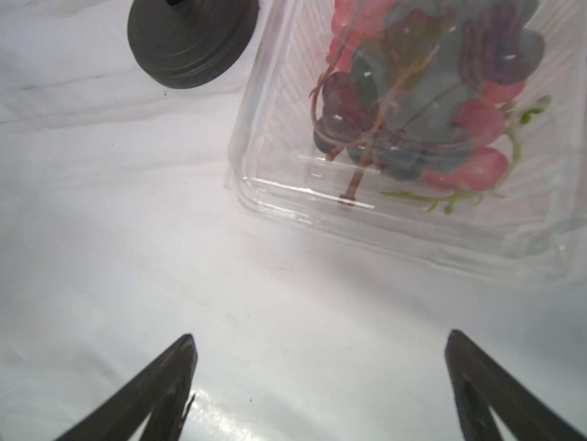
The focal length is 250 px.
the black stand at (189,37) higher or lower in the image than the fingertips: Higher
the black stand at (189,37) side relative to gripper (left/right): Left
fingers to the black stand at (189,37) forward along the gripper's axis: 16 centimetres
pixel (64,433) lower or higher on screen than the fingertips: Lower
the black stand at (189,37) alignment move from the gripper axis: Left 10 centimetres, up 11 centimetres
